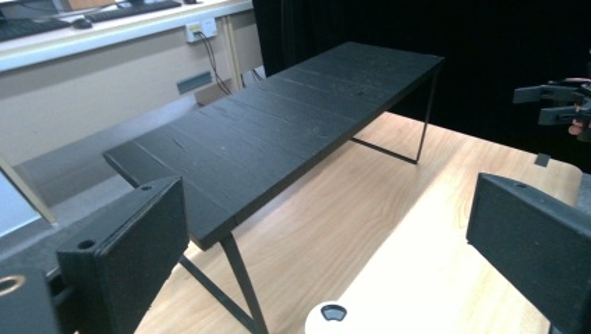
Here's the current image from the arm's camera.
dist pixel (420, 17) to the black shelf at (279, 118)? 120.4 centimetres or so.
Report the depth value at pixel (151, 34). Estimated at 160.1 centimetres.
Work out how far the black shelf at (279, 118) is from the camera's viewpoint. 41.3 centimetres, roughly.
